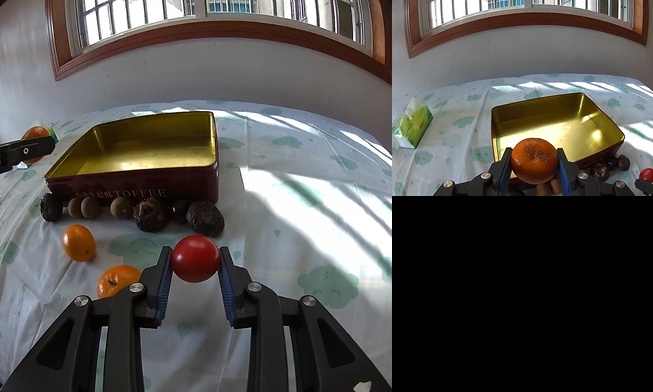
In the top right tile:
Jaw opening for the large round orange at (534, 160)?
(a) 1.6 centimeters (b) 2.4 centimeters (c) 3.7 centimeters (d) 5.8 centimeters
c
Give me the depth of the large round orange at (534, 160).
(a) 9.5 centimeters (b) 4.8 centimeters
a
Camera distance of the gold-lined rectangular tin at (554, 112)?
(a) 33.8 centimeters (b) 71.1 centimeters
a
